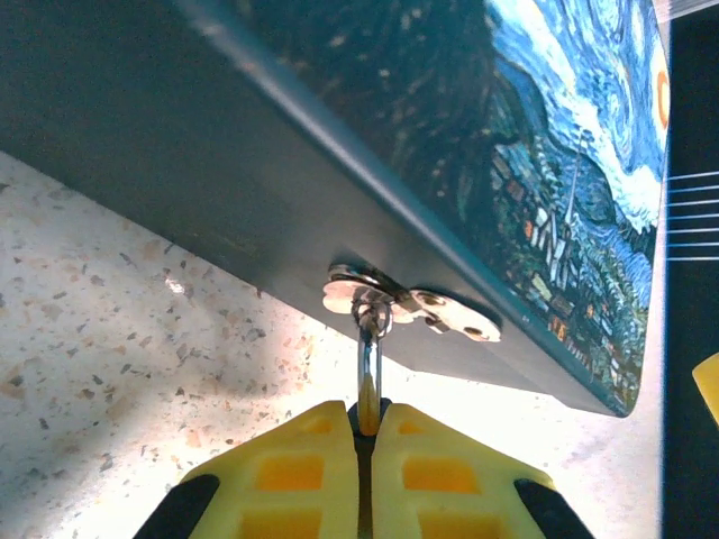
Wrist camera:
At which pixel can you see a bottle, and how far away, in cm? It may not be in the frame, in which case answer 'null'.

null

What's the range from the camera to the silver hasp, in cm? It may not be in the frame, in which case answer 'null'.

8

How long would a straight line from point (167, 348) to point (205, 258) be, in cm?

2

